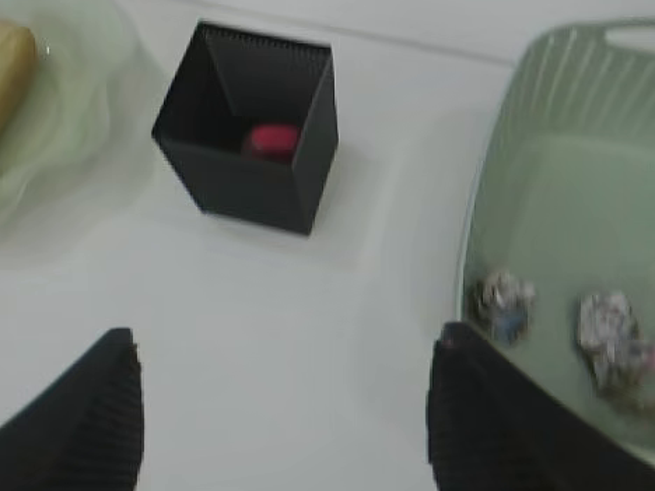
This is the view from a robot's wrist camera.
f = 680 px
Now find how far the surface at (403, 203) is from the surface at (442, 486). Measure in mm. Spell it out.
three hundred twelve millimetres
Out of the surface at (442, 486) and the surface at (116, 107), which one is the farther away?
the surface at (116, 107)
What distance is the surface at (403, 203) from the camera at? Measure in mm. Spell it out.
four hundred nineteen millimetres
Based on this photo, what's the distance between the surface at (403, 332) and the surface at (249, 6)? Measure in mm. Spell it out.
two hundred fifty-five millimetres
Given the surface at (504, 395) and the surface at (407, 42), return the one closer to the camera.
the surface at (504, 395)
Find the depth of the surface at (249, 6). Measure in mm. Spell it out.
four hundred seventy-nine millimetres
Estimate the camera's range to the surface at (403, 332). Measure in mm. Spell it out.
three hundred ninety-four millimetres
